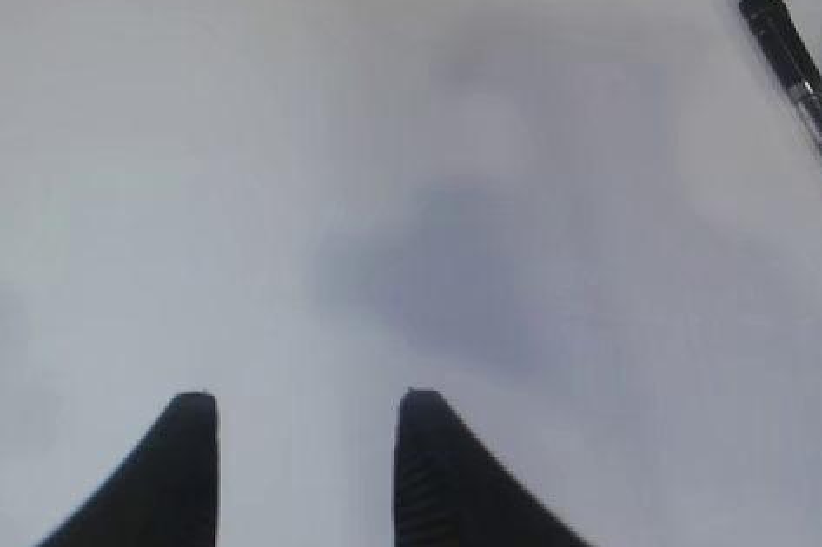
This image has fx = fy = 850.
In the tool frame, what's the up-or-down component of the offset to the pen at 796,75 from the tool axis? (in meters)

up by 0.005 m

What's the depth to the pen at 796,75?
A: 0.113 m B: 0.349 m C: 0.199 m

B: 0.349 m

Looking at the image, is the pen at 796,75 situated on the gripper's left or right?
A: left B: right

B: right

